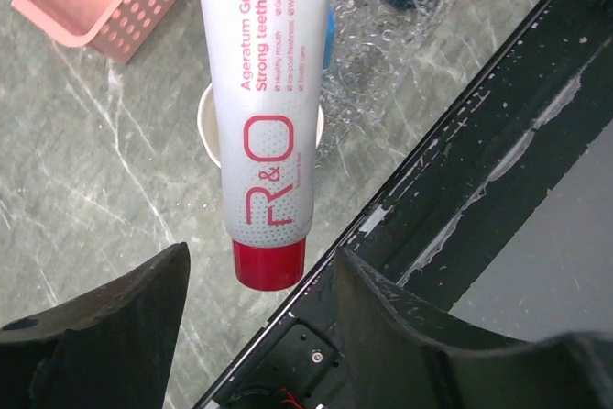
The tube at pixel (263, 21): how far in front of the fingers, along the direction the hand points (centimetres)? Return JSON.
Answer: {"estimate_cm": 2.3}
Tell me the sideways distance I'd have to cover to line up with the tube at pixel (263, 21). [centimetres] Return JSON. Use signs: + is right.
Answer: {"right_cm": 0.2}
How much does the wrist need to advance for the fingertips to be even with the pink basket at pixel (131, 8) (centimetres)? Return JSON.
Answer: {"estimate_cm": 24.0}
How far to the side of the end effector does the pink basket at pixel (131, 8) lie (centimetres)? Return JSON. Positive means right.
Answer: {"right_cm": -11.3}
